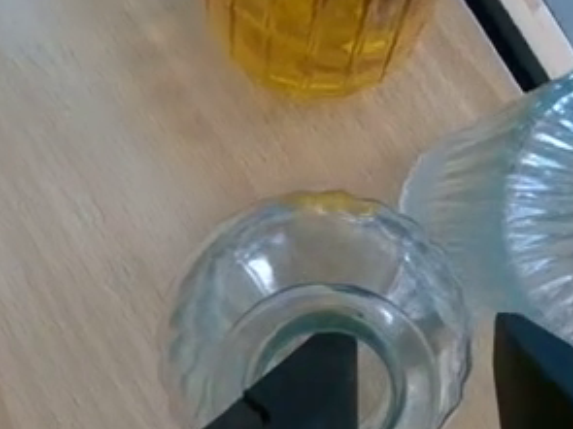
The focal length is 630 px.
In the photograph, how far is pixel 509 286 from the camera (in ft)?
0.36

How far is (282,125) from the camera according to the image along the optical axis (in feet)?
0.63

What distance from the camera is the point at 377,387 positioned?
0.341ft

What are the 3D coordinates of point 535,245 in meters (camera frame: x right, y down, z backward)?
(0.043, 0.005, -0.103)

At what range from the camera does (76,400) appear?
0.630 ft

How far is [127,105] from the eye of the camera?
193 millimetres

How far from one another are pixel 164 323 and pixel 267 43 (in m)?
0.09

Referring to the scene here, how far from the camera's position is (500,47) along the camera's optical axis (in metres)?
0.21

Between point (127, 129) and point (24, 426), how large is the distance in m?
0.09

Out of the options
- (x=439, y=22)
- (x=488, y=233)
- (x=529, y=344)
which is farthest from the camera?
(x=439, y=22)

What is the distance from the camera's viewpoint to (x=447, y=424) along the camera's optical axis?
193 mm

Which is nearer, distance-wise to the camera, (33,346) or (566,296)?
(566,296)

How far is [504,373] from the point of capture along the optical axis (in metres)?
0.09

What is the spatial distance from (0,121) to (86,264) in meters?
0.05

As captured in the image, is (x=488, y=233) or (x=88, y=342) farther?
(x=88, y=342)

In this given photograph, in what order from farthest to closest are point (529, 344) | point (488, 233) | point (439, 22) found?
point (439, 22) > point (488, 233) > point (529, 344)

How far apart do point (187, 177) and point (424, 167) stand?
0.230ft

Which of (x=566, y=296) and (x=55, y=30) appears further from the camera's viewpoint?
(x=55, y=30)

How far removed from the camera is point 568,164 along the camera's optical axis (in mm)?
102

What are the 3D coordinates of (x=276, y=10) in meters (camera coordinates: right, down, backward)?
(-0.002, -0.043, -0.136)

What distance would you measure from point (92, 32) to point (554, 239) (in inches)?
5.82

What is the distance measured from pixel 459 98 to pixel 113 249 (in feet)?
0.37

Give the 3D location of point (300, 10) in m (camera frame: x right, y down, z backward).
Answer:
(0.003, -0.042, -0.131)
